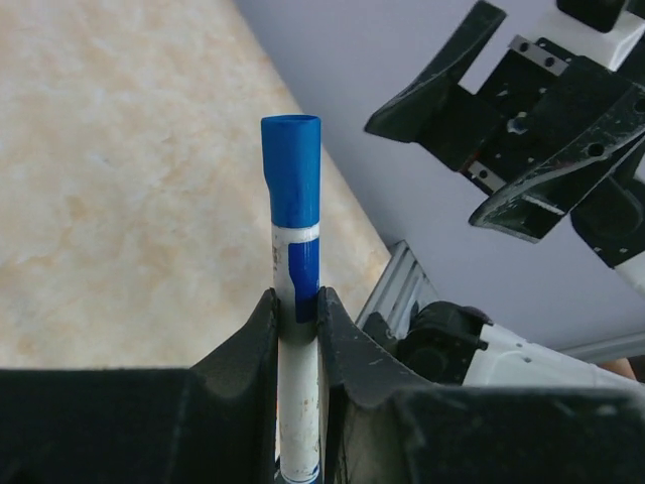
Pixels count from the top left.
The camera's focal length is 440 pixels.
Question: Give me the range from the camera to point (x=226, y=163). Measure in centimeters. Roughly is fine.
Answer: About 49 centimeters from the camera.

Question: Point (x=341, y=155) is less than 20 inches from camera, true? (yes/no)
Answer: No

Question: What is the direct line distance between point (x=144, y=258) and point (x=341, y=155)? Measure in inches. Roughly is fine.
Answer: 18 inches or so.

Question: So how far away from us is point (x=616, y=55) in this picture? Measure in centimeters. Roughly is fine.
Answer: 27 centimeters, roughly.

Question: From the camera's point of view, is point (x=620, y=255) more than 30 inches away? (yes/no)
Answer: No

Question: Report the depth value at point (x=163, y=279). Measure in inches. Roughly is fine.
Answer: It's about 15 inches away.

